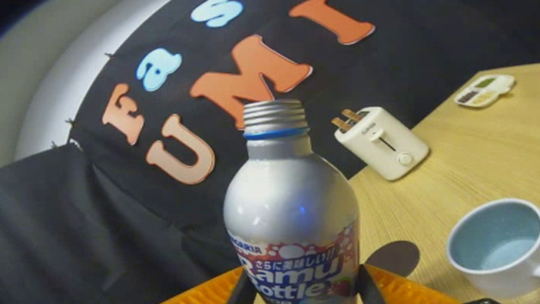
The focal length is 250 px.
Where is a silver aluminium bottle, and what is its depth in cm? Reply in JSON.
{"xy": [293, 217], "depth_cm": 10.0}
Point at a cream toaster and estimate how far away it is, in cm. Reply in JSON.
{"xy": [382, 142], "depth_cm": 50.3}
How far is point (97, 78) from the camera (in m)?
0.934
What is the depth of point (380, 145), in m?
0.506
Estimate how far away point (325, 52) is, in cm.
76.8
